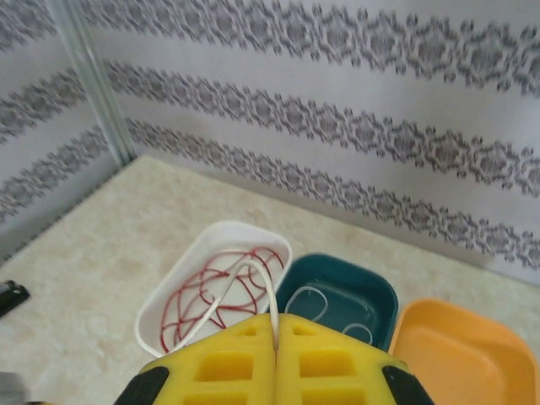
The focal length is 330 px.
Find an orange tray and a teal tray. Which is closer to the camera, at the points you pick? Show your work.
Orange tray: pixel (466, 358), depth ≈ 46.2 cm
Teal tray: pixel (360, 297), depth ≈ 52.6 cm
Comparison: 46.2 < 52.6
Closer: orange tray
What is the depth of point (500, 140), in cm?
42.7
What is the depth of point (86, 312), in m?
0.536
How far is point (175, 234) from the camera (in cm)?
64.9
